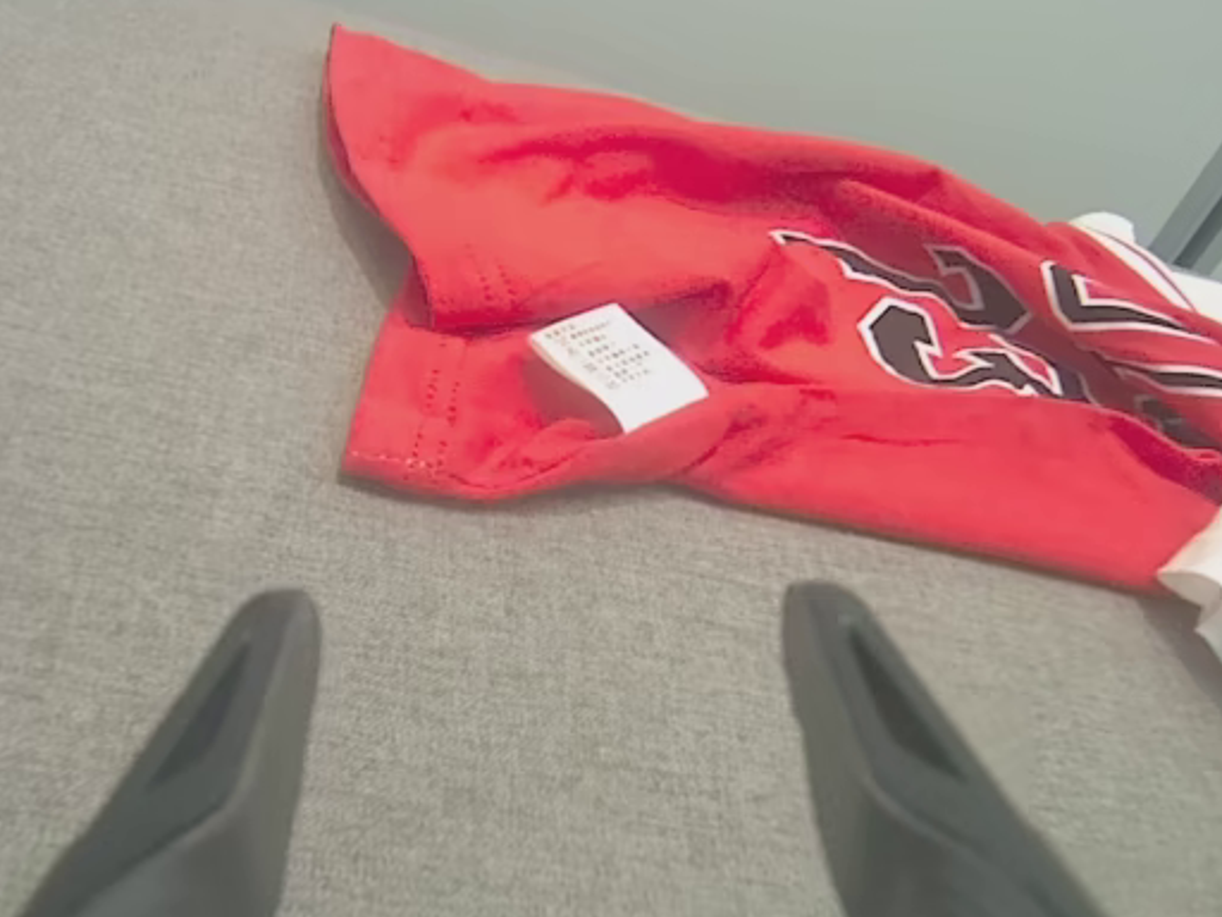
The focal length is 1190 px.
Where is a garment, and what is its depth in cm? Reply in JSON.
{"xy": [989, 397], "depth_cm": 28.1}
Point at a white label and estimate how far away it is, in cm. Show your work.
Position in the image: (597, 345)
Edges: (568, 321), (669, 412)
Size in pixels = √((669 − 568)² + (412 − 321)²) = 136 px
Real size ≈ 2.9 cm
Distance from the camera = focal length × real size / size in pixels = 1190 × 2.9 / 136 = 25.4 cm
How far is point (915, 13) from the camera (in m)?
0.734
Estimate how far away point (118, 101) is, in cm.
30.0
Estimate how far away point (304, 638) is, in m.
0.096
